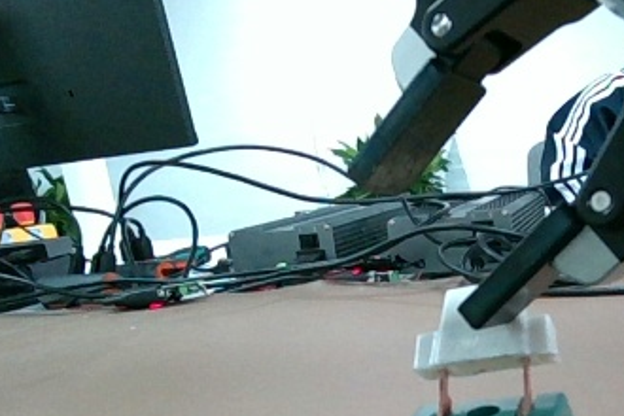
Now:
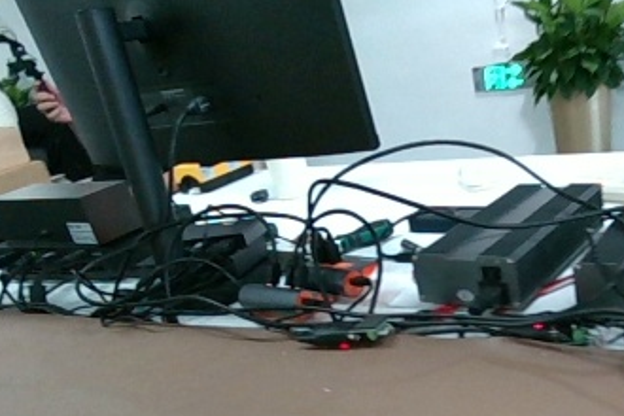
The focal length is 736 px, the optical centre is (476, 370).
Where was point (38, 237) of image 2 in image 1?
out of view
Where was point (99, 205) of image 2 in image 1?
out of view
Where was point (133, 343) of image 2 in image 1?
out of view
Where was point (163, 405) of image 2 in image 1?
out of view
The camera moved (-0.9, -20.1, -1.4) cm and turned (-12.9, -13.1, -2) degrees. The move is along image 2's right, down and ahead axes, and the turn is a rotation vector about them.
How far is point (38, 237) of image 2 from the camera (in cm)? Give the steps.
In image 1: out of view, so can't triangulate
Estimated depth ≈ 105.5 cm
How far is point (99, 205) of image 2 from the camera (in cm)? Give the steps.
In image 1: out of view, so can't triangulate
Estimated depth ≈ 100.2 cm
